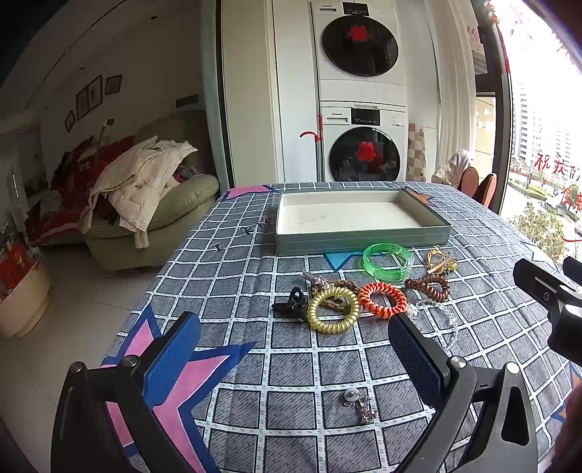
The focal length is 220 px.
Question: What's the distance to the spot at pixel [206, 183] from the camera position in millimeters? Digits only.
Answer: 1108

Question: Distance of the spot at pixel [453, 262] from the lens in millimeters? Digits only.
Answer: 261

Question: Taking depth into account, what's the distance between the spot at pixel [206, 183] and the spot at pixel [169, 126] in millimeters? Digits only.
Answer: 791

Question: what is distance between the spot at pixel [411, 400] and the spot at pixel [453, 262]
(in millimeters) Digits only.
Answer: 212

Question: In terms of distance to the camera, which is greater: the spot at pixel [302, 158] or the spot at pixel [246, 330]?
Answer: spot at pixel [302, 158]

